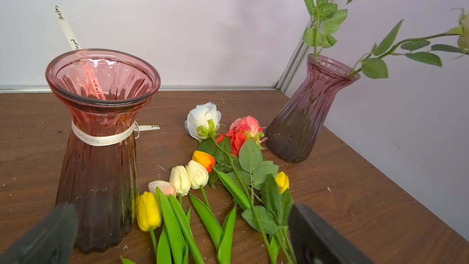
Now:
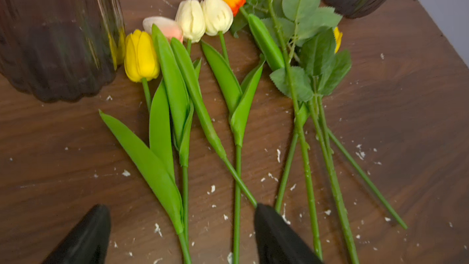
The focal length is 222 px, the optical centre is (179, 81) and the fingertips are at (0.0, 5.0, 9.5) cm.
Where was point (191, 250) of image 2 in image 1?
out of view
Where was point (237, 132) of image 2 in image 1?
out of view
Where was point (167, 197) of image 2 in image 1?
out of view
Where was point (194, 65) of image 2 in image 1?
[186, 213]
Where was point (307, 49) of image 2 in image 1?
[263, 191]
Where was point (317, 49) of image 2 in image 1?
[268, 191]
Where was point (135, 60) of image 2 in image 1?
[145, 214]
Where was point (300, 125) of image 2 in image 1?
[273, 256]
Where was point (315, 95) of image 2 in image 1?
[279, 228]
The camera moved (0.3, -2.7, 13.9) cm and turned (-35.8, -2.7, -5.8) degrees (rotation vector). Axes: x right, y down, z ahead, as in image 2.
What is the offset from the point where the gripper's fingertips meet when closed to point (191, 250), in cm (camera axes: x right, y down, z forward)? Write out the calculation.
In image 1: out of view, so can't triangulate
Depth by eye ≈ 18.2 cm
Right of the camera ≈ 1.0 cm
Down from the camera ≈ 12.9 cm
From the fingertips = (right, down, depth) − fingertips = (1.0, 12.9, 18.2) − (0.0, 5.0, 9.5) = (1.0, 7.9, 8.7) cm
Between the fingers? no
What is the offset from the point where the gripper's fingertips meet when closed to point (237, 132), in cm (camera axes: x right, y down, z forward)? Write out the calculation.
In image 1: out of view, so can't triangulate
Depth by eye ≈ 22.5 cm
Right of the camera ≈ 5.8 cm
Down from the camera ≈ 4.8 cm
From the fingertips = (right, down, depth) − fingertips = (5.8, 4.8, 22.5) − (0.0, 5.0, 9.5) = (5.8, -0.2, 13.0) cm
Between the fingers? no
